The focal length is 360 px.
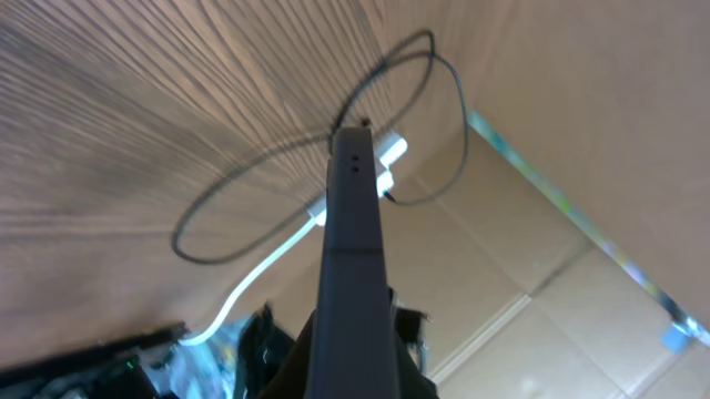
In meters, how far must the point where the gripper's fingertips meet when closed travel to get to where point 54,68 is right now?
0.192

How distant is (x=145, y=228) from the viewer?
0.327 metres

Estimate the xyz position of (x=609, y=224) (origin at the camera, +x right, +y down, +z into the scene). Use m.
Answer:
(0.593, 0.057, 0.836)

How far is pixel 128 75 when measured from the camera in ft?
0.665

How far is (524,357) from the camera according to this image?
912 millimetres

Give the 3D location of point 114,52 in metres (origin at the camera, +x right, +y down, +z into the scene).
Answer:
(-0.127, -0.078, 0.188)

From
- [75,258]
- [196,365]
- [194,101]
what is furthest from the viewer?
[196,365]

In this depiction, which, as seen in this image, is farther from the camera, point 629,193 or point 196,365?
point 196,365

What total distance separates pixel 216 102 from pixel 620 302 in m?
1.055

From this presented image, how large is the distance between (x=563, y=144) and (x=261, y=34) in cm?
70.4

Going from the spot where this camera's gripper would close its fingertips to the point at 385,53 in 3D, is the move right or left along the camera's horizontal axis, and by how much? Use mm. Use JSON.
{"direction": "right", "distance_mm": 33}

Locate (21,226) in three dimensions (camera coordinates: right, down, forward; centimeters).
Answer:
(-21.5, 1.7, 23.0)

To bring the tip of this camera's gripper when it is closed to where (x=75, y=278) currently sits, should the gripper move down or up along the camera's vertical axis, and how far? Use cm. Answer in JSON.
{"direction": "down", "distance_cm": 3.5}

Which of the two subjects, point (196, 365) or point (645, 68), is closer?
point (645, 68)

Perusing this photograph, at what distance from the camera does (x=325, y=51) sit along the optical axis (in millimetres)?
314

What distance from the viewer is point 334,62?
33.5 cm

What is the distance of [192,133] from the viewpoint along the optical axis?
0.903 ft

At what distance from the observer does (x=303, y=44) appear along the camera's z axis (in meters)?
0.286

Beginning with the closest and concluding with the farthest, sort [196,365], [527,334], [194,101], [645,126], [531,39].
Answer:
[194,101], [645,126], [531,39], [527,334], [196,365]

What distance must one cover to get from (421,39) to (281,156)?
0.700 feet

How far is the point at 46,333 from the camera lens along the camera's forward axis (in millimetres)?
343

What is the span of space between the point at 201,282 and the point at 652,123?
0.701 metres

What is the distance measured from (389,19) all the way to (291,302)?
83.8 centimetres

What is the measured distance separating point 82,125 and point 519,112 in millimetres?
788

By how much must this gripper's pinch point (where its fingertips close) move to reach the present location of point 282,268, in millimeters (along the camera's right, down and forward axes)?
(-164, 120, 714)

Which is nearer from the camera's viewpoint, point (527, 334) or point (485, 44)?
point (485, 44)

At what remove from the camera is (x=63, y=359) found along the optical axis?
1.299 feet
